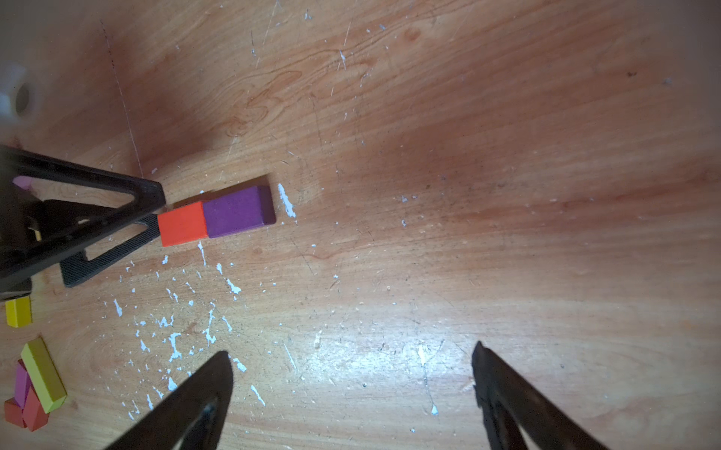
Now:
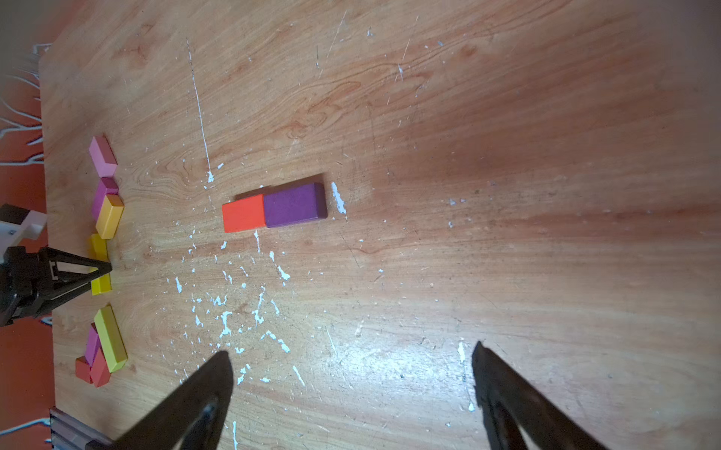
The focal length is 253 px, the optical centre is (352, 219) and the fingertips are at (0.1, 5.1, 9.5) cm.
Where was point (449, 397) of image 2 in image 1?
[412, 402]
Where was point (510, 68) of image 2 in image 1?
[454, 54]
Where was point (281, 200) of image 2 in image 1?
[223, 206]
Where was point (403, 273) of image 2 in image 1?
[359, 278]
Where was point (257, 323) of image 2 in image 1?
[208, 343]
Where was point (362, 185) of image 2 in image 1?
[310, 185]
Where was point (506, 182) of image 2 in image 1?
[456, 175]
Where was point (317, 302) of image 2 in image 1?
[271, 314]
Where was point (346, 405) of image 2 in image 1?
[310, 421]
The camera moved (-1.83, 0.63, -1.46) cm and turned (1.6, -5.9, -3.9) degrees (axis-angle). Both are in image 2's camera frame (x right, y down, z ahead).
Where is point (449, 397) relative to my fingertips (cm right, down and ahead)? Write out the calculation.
In image 1: (412, 402)
Lens distortion: small
Without the rotation = (412, 402) rotated by (-1.6, 5.9, 3.9) degrees = (428, 423)
Parallax in y = 423 − 397 = 26 px
Pixels from centre = 423 − 219 = 204 px
Depth = (focal length × move down − pixels from centre × move ahead) / parallax = (253 × 0.63 − 204 × (-1.46)) / 26 = (159.39 − (-297.84)) / 26 = 457.23 / 26 = 17.6 cm
Right of the camera ≈ 6.8 cm
Down from the camera ≈ 11.6 cm
From the fingertips = (right, down, depth) − fingertips = (6.8, 11.6, 17.6) − (0.1, 5.1, 9.5) = (6.7, 6.5, 8.1) cm
If I closed now, would that point be between the fingertips? no
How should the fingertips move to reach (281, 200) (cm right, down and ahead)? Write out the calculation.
In image 1: (223, 206)
Lens distortion: small
Without the rotation = (223, 206) rotated by (-1.6, 5.9, 3.9) degrees = (255, 206)
Parallax in x = 255 − 281 = -26 px
Pixels from centre = 255 − 352 = -97 px
Depth = (focal length × move right − pixels from centre × move ahead) / parallax = (253 × (-1.83) − (-97) × (-1.46)) / (-26) = (-462.99 − 141.62) / (-26) = -604.61 / (-26) = 23.3 cm
Right of the camera ≈ -6.6 cm
Down from the camera ≈ -1.6 cm
From the fingertips = (right, down, depth) − fingertips = (-6.6, -1.6, 23.3) − (0.1, 5.1, 9.5) = (-6.7, -6.7, 13.8) cm
If I closed now, would that point be between the fingertips? no
